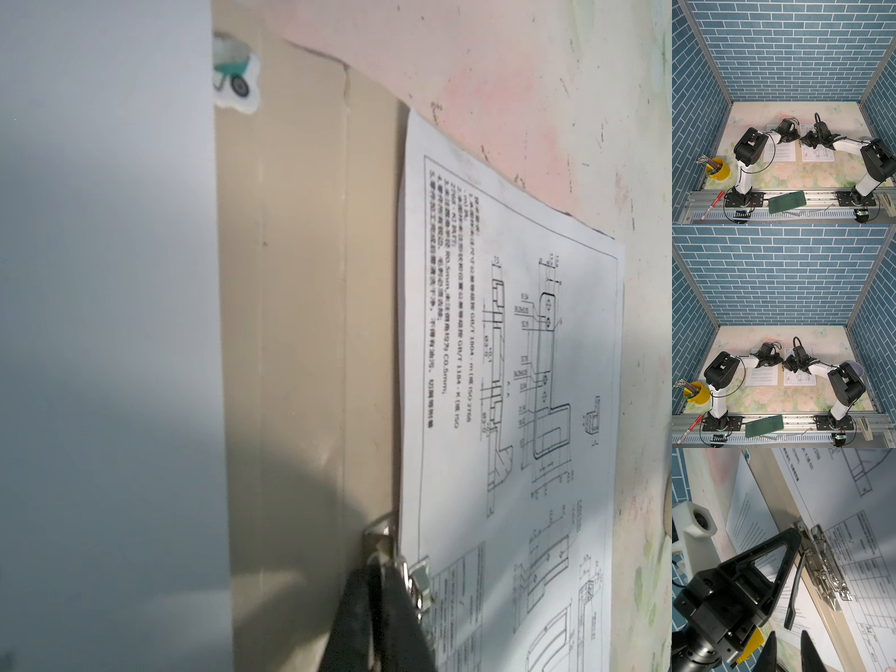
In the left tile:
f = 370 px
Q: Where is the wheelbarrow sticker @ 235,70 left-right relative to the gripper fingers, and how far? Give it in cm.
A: Left: 2.5 cm
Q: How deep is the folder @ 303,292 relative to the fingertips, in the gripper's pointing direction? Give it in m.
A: 0.021 m
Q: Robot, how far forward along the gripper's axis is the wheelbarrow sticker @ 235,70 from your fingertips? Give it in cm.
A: 2.8 cm
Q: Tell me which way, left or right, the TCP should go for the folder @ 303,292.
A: Left
